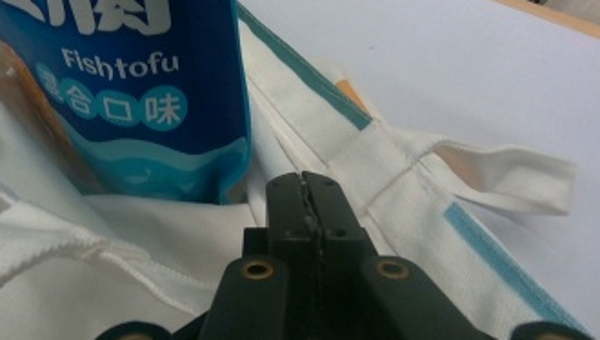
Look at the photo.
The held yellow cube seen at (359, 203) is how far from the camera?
No held yellow cube in view.
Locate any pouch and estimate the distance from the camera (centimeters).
(117, 75), 12.2 centimetres
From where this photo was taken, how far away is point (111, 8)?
10.6 centimetres.
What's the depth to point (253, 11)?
35.4 centimetres.
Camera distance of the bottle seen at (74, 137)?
Not in frame.
